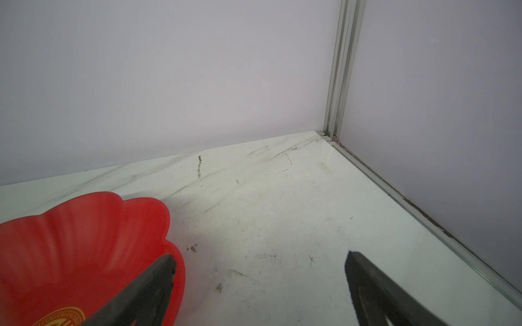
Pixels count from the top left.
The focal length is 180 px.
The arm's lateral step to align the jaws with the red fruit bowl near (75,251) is 20.8cm left.
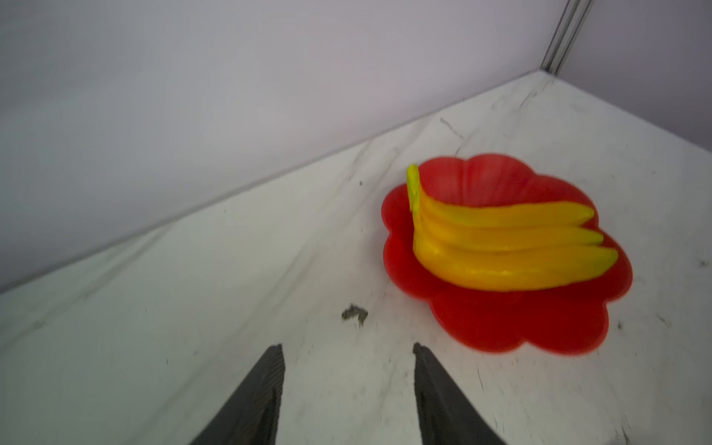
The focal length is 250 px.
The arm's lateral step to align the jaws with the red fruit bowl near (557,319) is 20.6cm right.
